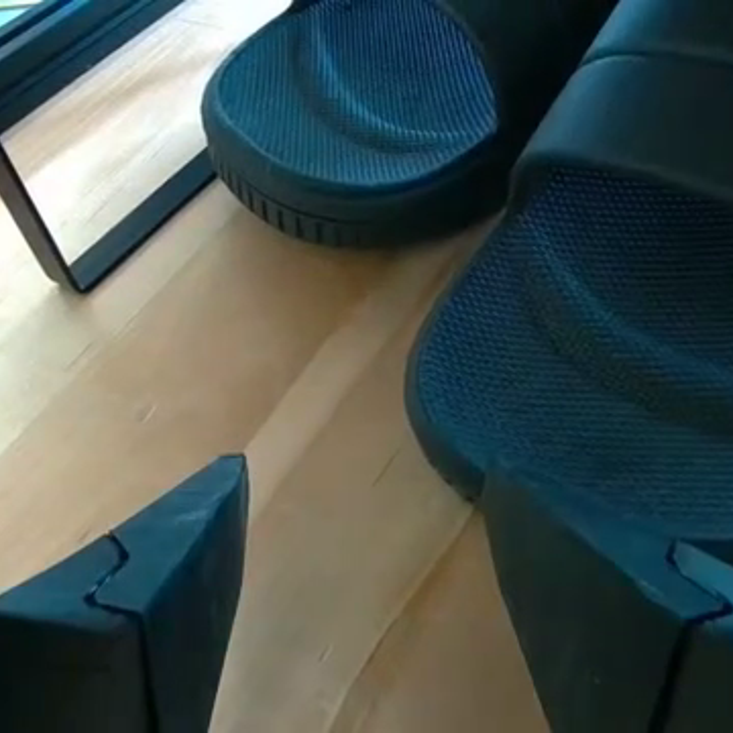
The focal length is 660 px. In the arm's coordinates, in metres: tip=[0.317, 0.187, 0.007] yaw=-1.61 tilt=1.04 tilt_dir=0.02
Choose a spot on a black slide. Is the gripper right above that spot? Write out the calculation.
Black slide: pixel (375, 102)
Going straight down, the gripper lands at: (375, 536)
Gap right in the image: about 0.008 m
Gap up in the image: about 0.108 m
Image right, in the arm's axes = (cos(yaw), sin(yaw)) = (cos(-1.61), sin(-1.61)) = (-0.039, -0.999)
Image up, in the arm's axes = (-sin(yaw), cos(yaw)) = (0.999, -0.039)
Move = gap right * image right + gap up * image up = 0.008 * (-0.039, -0.999) + 0.108 * (0.999, -0.039) = (0.108, -0.012) m
Goal = tip + move = (0.317, 0.187) + (0.108, -0.012) = (0.425, 0.175) m
Length of the move = sqrt(0.108^2 + (-0.012)^2) = 0.109 m
Lined up (within 0.02 m)? 0.109 >= 0.02, so no
